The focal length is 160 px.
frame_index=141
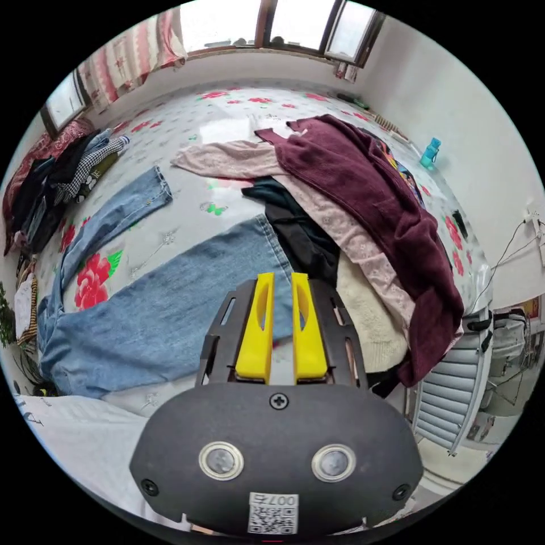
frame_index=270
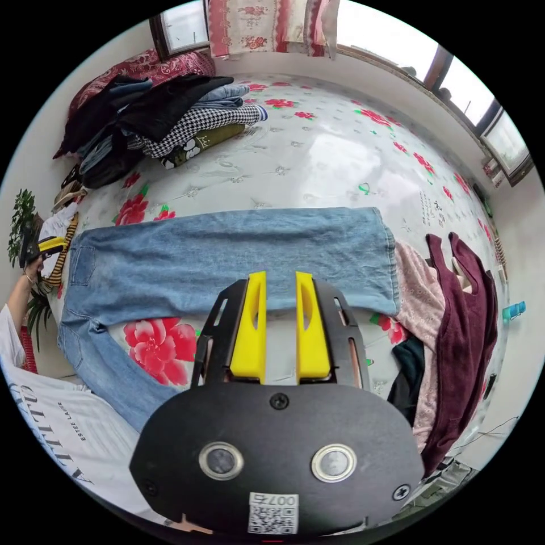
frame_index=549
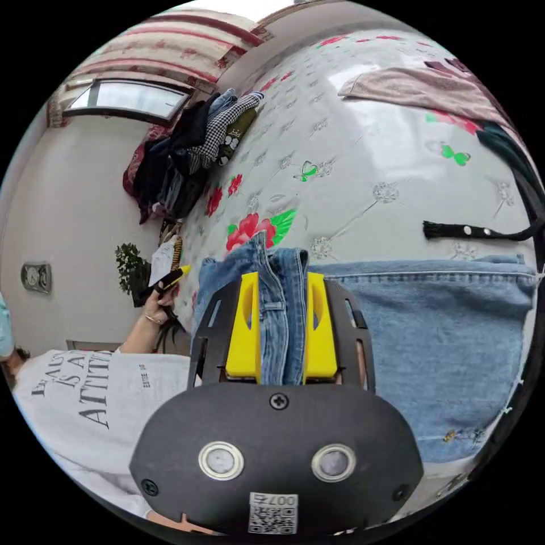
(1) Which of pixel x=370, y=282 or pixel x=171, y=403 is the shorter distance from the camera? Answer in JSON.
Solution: {"result": "pixel x=171, y=403"}
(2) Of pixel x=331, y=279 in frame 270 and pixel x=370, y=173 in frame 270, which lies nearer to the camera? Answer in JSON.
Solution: {"result": "pixel x=331, y=279 in frame 270"}
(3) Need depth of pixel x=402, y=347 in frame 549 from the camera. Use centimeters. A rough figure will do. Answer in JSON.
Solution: {"result_cm": 12}
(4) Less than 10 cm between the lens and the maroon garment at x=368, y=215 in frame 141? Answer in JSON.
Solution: {"result": false}
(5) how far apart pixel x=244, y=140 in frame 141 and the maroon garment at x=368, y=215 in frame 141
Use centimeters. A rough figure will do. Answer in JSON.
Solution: {"result_cm": 39}
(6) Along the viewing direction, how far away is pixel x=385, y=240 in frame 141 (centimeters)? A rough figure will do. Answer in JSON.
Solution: {"result_cm": 24}
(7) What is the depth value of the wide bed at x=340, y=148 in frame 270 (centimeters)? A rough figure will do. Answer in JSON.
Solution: {"result_cm": 35}
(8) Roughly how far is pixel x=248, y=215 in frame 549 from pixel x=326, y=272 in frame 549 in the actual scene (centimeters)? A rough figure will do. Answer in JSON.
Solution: {"result_cm": 23}
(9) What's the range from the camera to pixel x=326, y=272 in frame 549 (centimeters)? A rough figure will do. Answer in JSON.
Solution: {"result_cm": 20}
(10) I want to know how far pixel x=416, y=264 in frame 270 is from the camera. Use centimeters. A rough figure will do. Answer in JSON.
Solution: {"result_cm": 26}
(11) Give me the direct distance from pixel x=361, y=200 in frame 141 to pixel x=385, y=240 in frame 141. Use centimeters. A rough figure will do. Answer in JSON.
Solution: {"result_cm": 9}
